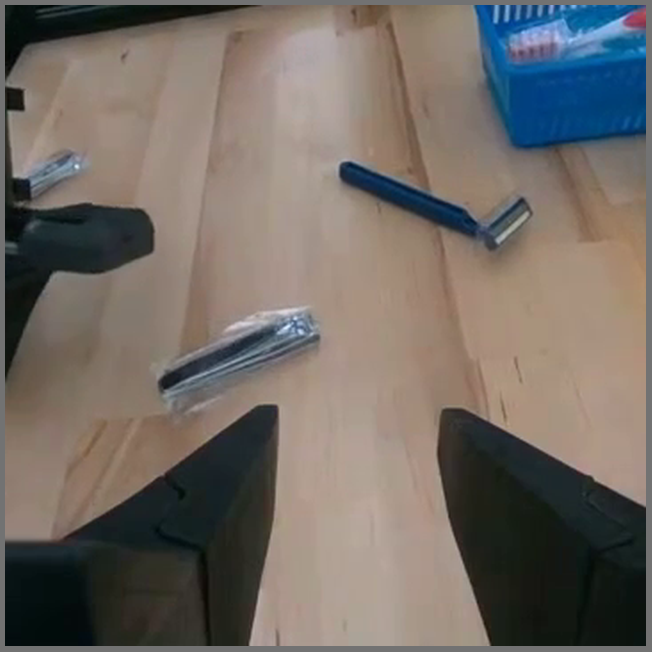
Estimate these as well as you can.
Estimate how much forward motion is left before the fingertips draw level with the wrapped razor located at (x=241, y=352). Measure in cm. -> 16cm.
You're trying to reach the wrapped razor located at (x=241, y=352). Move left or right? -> Left.
